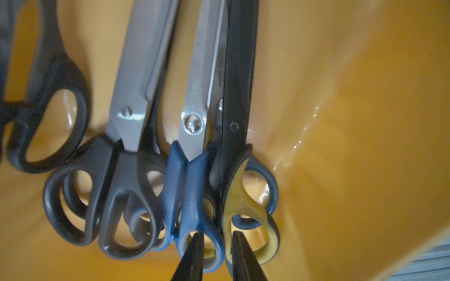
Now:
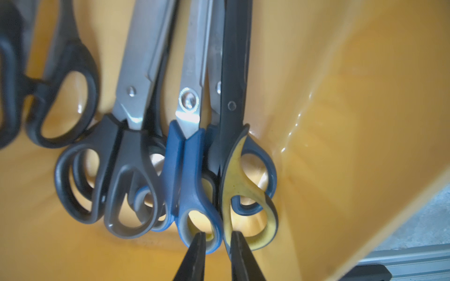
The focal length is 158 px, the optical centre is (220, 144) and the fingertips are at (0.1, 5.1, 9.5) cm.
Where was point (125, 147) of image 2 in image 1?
[120, 170]
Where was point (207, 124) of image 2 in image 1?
[208, 141]
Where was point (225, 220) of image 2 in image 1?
[226, 238]
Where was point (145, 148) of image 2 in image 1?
[142, 169]
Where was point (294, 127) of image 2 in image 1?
[298, 144]
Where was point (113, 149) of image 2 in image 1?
[108, 172]
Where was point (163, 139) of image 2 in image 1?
[162, 158]
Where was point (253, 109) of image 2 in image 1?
[256, 126]
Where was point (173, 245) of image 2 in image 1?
[173, 261]
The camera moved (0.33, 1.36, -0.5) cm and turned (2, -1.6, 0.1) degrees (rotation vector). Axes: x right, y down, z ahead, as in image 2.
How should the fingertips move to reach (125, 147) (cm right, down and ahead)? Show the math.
Same point in image 1: (120, 170)
Lens distortion: small
Corrected for the turn = (120, 170) rotated by (-2, 1.6, -0.1) degrees = (126, 175)
Parallax in y = 175 − 147 = 28 px
Pixels from centre = 175 − 144 = 31 px
Depth = (focal length × move down − pixels from centre × move ahead) / parallax = (158 × 1.36 − 31 × (-0.5)) / 28 = (214.88 − (-15.5)) / 28 = 230.38 / 28 = 8.2 cm
Right of the camera = (x − centre x) × depth / focal length = (125 − 220) × 8.2 / 158 = -4.9 cm
Down from the camera = (y − centre y) × depth / focal length = (147 − 144) × 8.2 / 158 = 0.2 cm
From the fingertips = (right, down, depth) − fingertips = (-4.9, 0.2, 8.2) − (0.1, 5.1, 9.5) = (-5.0, -4.9, -1.3) cm
Between the fingers? no
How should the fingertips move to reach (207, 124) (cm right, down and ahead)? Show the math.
Same point in image 1: (208, 141)
Lens distortion: small, but non-square pixels can throw off triangulation
Depth by eye ≈ 9.2 cm
Right of the camera = (x − centre x) × depth / focal length = (207 − 220) × 9.2 / 158 = -0.8 cm
Down from the camera = (y − centre y) × depth / focal length = (124 − 144) × 9.2 / 158 = -1.2 cm
From the fingertips = (right, down, depth) − fingertips = (-0.8, -1.2, 9.2) − (0.1, 5.1, 9.5) = (-0.9, -6.3, -0.3) cm
Between the fingers? no
